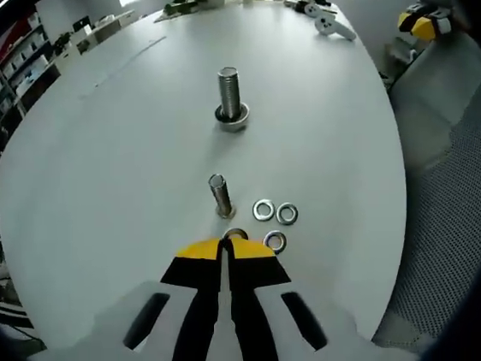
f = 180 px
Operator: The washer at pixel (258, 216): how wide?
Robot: 0.019 m
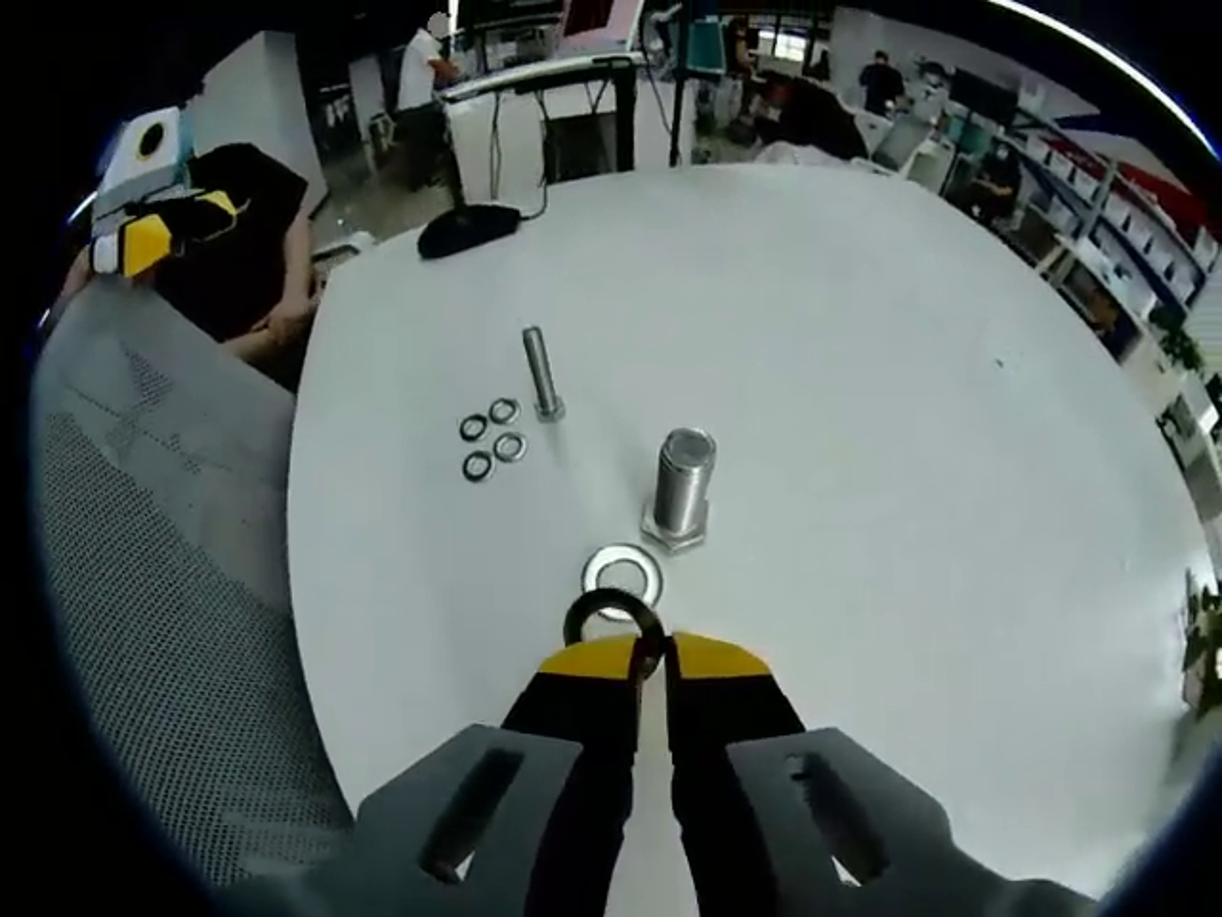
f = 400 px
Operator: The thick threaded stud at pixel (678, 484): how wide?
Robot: 0.019 m
